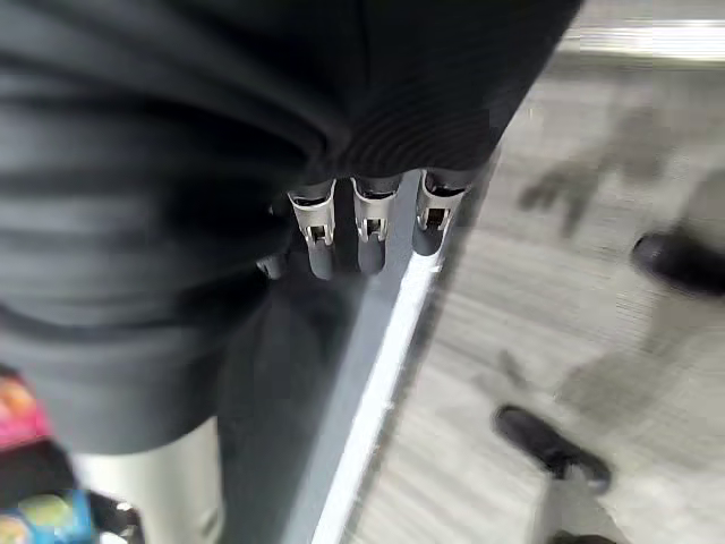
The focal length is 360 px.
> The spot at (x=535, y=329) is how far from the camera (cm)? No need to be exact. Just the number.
61
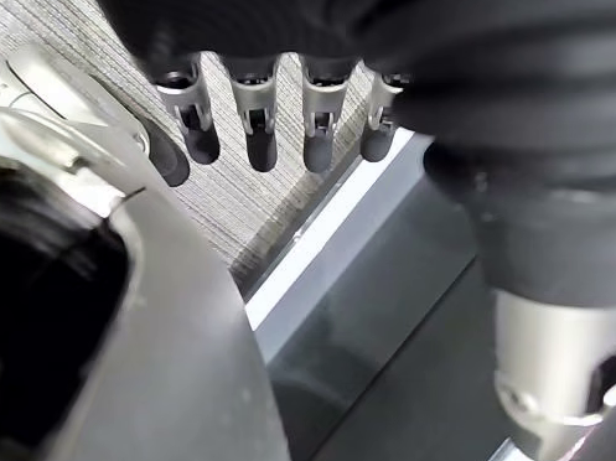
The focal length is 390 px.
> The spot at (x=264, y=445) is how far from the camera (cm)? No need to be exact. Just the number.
7
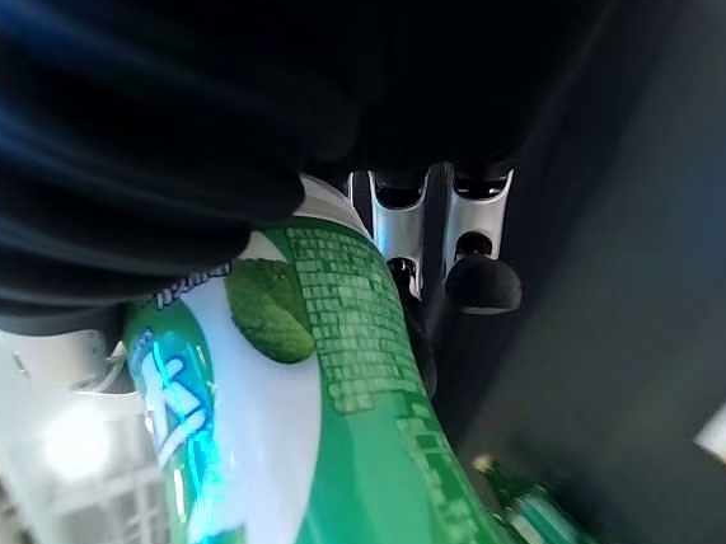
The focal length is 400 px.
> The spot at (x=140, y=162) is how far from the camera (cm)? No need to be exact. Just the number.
6
